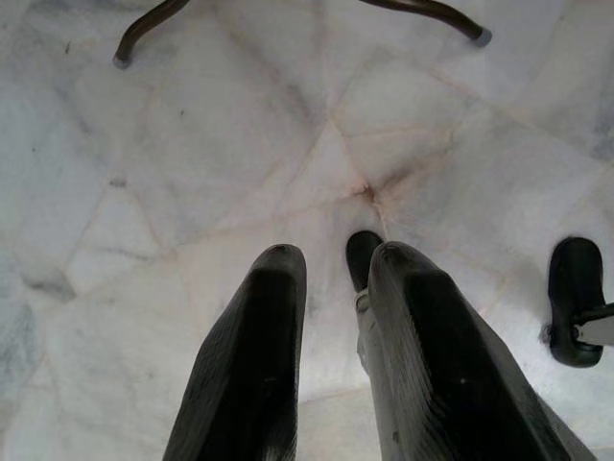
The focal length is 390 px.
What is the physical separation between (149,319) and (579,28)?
891 millimetres

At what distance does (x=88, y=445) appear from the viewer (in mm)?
758

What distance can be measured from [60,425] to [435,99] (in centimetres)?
93.7

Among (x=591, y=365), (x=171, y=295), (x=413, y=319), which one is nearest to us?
(x=413, y=319)

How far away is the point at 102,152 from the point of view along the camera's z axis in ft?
2.454

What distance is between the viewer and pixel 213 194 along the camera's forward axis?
0.707m

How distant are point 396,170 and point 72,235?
0.629 m

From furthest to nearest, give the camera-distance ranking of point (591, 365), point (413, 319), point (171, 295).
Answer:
point (171, 295) → point (591, 365) → point (413, 319)

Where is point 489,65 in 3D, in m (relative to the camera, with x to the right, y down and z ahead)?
(0.297, -0.269, 0.638)

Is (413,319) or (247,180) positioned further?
(247,180)

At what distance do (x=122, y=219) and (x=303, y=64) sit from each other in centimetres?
44.2

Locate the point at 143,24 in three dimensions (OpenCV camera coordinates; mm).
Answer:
(-269, -330, 625)

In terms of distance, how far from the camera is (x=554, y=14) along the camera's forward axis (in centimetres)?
62.5

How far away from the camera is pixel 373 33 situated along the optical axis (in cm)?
66.6

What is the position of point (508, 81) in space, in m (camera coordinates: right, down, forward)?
(0.326, -0.242, 0.634)

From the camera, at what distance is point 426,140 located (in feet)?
2.137

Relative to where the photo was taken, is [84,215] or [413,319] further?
[84,215]

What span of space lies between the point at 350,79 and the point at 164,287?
1.657 ft

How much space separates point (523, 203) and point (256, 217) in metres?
0.446

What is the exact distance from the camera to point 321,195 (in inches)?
26.60

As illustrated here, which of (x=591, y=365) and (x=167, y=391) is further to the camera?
(x=167, y=391)

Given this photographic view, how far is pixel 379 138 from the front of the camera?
0.662 meters

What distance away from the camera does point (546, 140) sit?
62.4 cm
